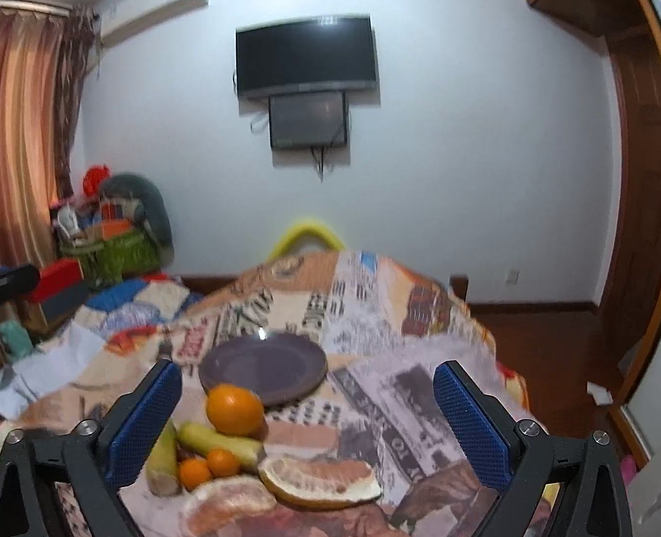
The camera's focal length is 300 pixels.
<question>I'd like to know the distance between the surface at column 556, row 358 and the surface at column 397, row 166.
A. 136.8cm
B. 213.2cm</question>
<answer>A</answer>
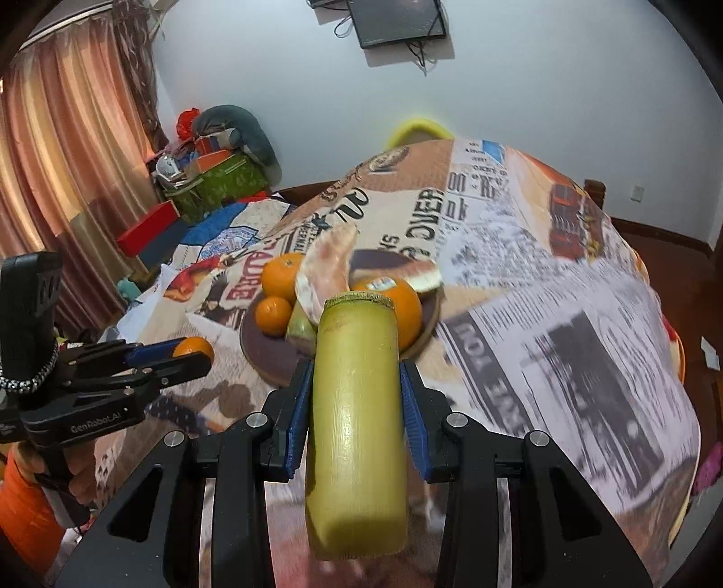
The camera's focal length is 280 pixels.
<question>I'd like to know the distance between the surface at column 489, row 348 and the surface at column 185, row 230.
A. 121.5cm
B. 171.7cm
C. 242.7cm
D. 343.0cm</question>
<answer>A</answer>
